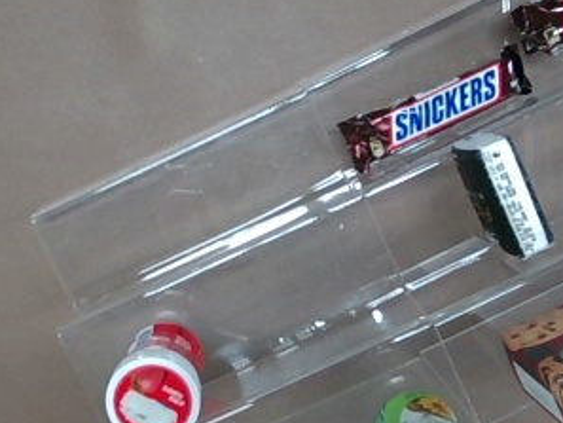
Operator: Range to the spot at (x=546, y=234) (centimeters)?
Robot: roughly 45.9 cm
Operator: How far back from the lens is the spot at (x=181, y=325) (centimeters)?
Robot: roughly 54.9 cm
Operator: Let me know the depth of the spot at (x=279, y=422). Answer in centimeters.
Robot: roughly 49.6 cm
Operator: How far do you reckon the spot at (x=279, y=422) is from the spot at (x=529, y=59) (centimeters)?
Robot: roughly 31.9 cm
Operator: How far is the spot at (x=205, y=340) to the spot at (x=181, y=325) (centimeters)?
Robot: roughly 3.6 cm
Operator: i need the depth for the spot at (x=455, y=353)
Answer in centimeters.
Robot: roughly 51.2 cm
